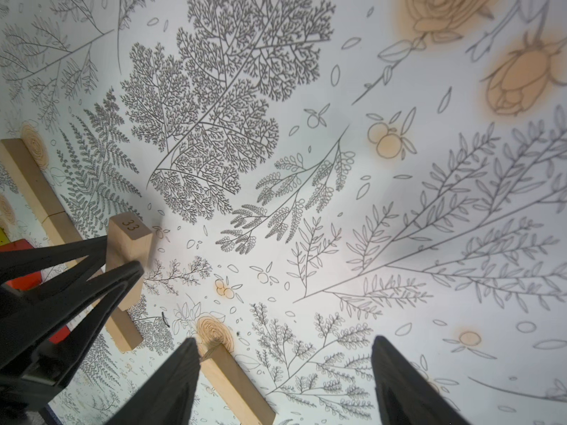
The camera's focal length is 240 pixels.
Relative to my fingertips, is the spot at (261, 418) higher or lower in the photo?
lower
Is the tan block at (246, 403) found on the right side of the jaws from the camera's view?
no
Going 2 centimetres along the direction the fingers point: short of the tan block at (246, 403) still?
yes
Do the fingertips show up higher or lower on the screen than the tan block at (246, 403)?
higher
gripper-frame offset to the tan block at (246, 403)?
left: 3.0 centimetres, down: 12.8 centimetres, forward: 4.7 centimetres
